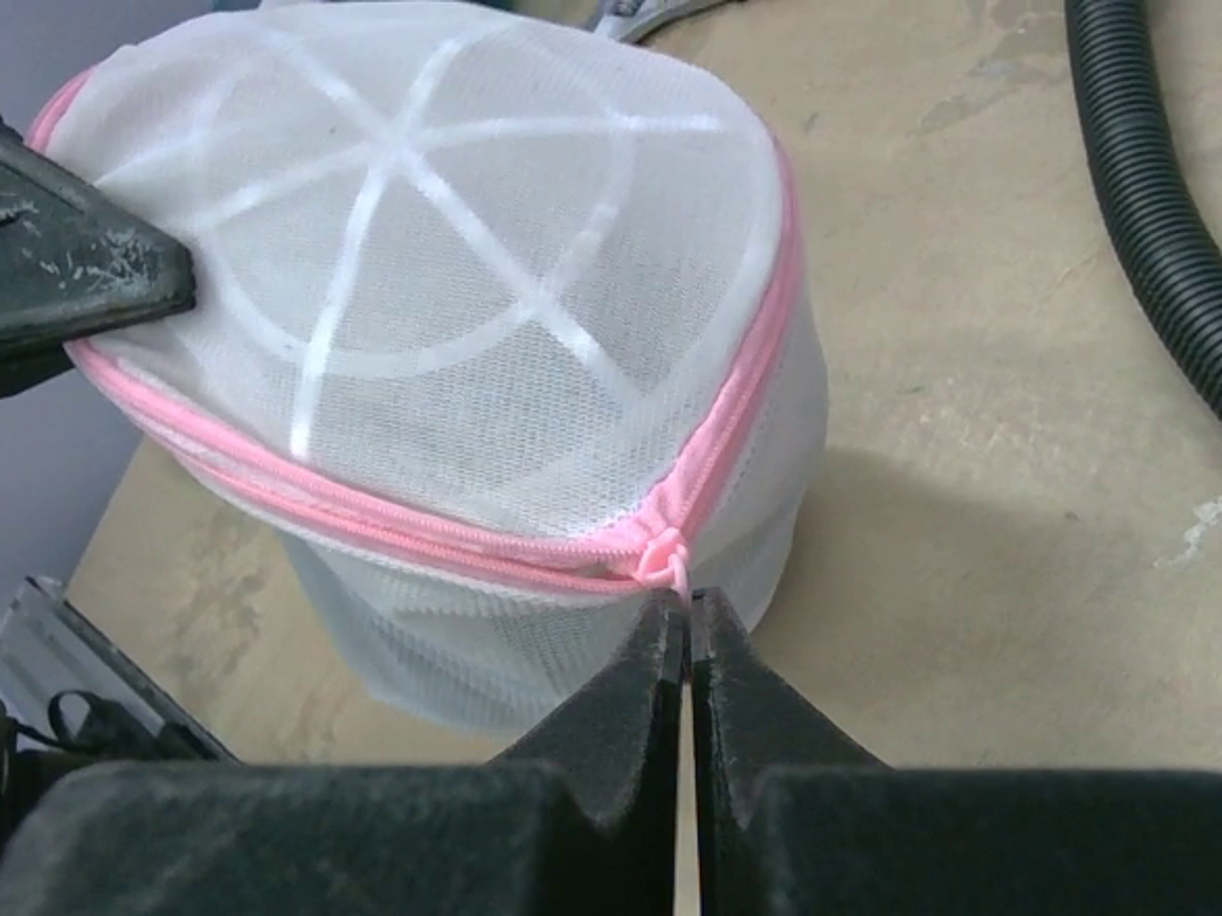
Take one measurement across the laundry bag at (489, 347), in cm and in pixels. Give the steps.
Physical span ≈ 13.1 cm
Edges: (130, 416), (805, 287)
Span in the image = √((805 − 130)² + (416 − 287)²) = 687 px
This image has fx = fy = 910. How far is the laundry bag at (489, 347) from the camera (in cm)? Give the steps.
Distance from the camera = focal length × physical span / span in the image = 910 × 13.1 / 687 = 17.4 cm
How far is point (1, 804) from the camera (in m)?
0.387
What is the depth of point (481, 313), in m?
0.162
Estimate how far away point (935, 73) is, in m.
0.357
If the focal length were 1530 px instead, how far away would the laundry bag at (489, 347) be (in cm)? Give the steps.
Distance from the camera = focal length × physical span / span in the image = 1530 × 13.1 / 687 = 29.2 cm
